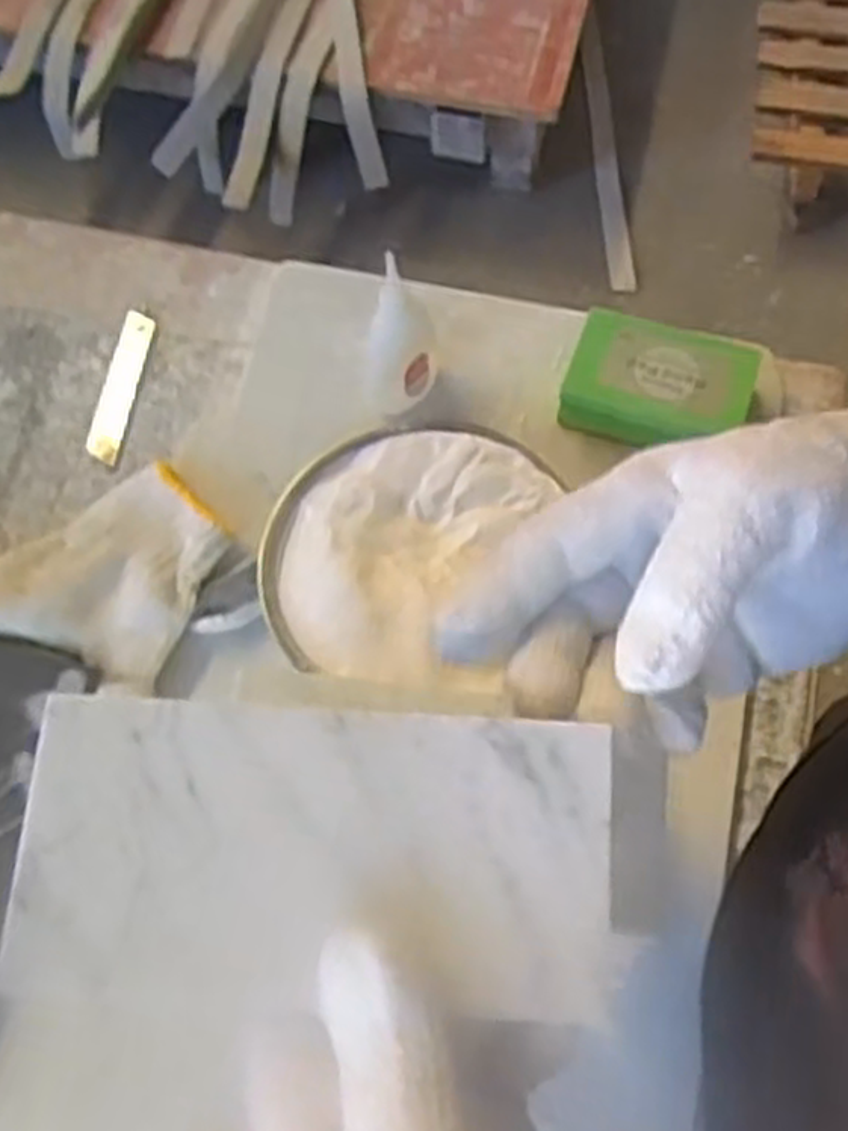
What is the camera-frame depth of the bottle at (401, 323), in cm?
55.0
